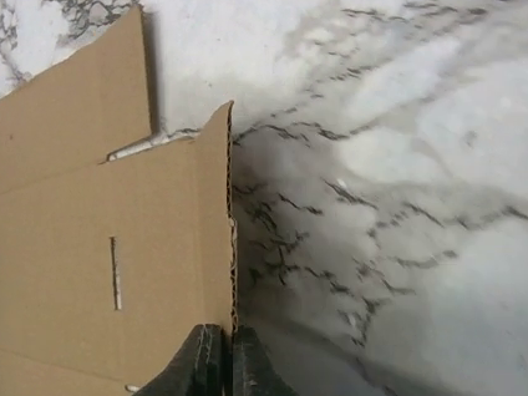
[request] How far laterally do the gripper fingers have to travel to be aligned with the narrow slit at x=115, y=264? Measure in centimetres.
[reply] 4.9 centimetres to the left
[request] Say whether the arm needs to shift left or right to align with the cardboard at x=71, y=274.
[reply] left
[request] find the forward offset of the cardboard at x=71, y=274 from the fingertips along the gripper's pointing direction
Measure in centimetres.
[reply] 7.6 centimetres
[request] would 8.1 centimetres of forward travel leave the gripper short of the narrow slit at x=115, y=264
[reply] nope
